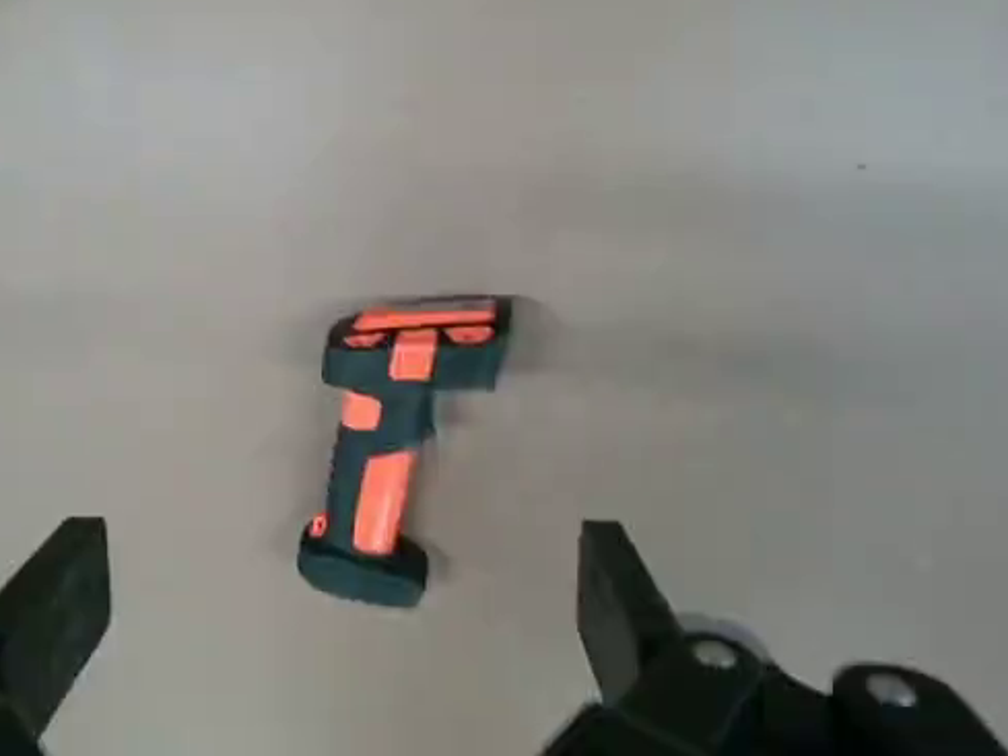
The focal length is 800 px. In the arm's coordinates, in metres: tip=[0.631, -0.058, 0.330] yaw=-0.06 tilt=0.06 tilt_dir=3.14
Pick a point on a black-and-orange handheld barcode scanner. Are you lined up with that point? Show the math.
Black-and-orange handheld barcode scanner: pixel (402, 353)
Going straight down, the gripper lands at: (420, 286)
Offset right in the picture ~ -0.007 m
Offset up in the picture ~ -0.027 m
Picture right, in the arm's axes = (cos(yaw), sin(yaw)) = (cos(-0.06), sin(-0.06)) = (0.998, -0.060)
Picture up, in the arm's axes = (-sin(yaw), cos(yaw)) = (0.060, 0.998)
Move = offset right * picture right + offset up * picture up = -0.007 * (0.998, -0.060) + (-0.027) * (0.060, 0.998) = (-0.009, -0.027) m
Target = tip + move = (0.631, -0.058) + (-0.009, -0.027) = (0.622, -0.085) m
Distance to move = sqrt((-0.009)**2 + (-0.027)**2) = 0.028 m
Lined up (within 0.02 m)? 0.028 >= 0.02, so no
